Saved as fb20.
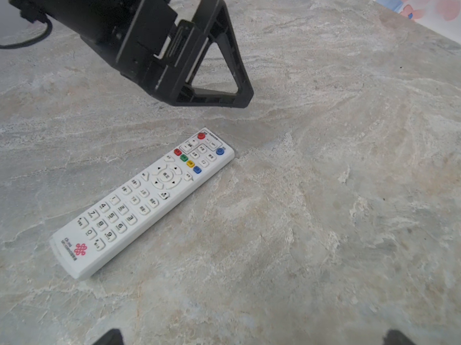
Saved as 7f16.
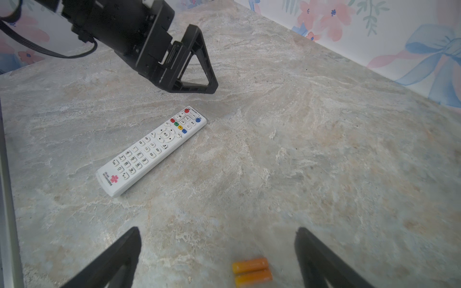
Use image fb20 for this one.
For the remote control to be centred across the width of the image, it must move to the right.
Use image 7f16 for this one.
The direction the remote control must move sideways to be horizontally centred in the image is right.
